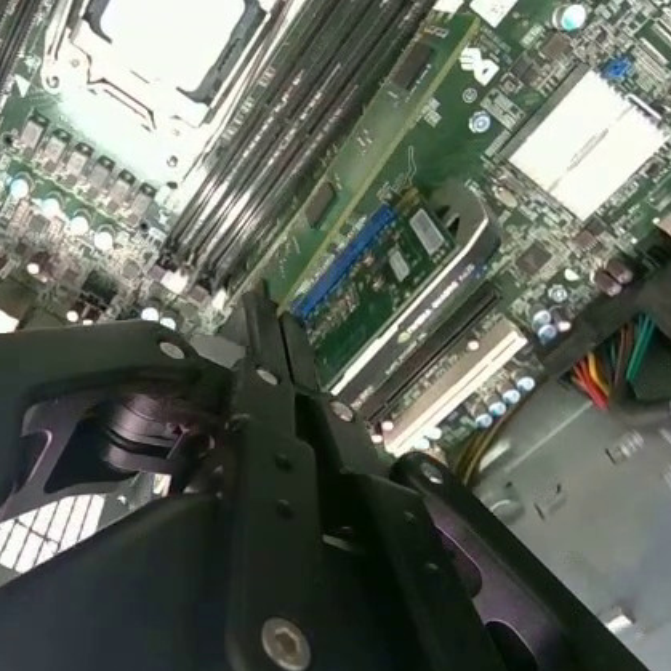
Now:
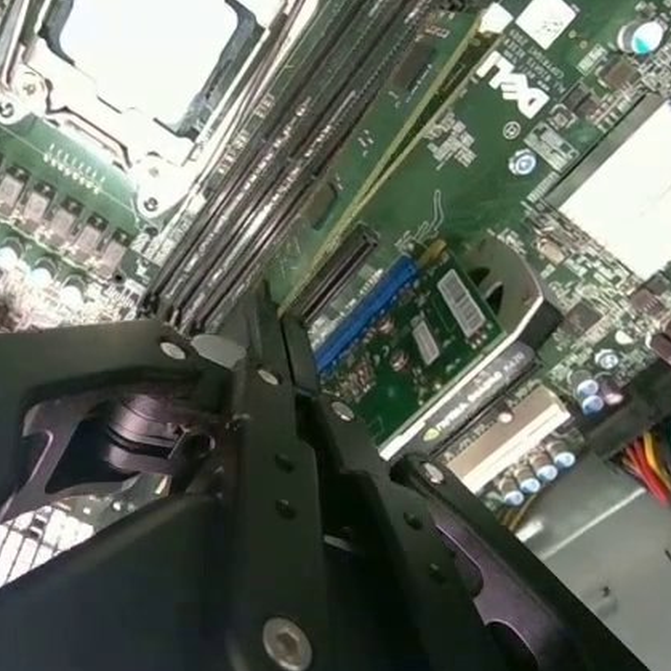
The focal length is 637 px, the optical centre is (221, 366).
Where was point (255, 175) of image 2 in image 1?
[259, 135]
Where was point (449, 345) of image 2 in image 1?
[416, 263]
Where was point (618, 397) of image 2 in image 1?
[568, 325]
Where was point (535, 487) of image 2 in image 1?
[502, 410]
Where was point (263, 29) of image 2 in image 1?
[265, 13]
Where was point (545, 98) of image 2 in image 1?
[496, 68]
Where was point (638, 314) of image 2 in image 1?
[582, 253]
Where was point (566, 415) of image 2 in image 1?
[523, 341]
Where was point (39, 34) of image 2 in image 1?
[83, 18]
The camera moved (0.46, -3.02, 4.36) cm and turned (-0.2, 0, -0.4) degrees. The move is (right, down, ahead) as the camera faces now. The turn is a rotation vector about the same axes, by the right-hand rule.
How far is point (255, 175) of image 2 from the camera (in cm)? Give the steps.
In image 1: (259, 135)
Lens distortion: small
With the camera's turn undone = (259, 135) rotated by (0.2, 0, 0.4) degrees = (261, 133)
Disparity in y = 133 - 175 = -42 px
Pixels from centre = 133 - 366 = -233 px
Depth = (focal length * move down - pixels from centre * move ahead) / disparity = (637 * (-3.02) - (-233) * 4.36) / (-42) = (-1923.74 - (-1015.88)) / (-42) = -907.86 / (-42) = 21.6 cm
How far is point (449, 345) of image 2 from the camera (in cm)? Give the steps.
In image 1: (416, 263)
Lens distortion: small
With the camera's turn undone = (416, 263) rotated by (0.2, 0, 0.4) degrees = (417, 262)
Disparity in y = 262 - 345 = -83 px
Pixels from centre = 262 - 366 = -104 px
Depth = (focal length * move down - pixels from centre * move ahead) / disparity = (637 * (-3.02) - (-104) * 4.36) / (-83) = (-1923.74 - (-453.44)) / (-83) = -1470.3 / (-83) = 17.7 cm
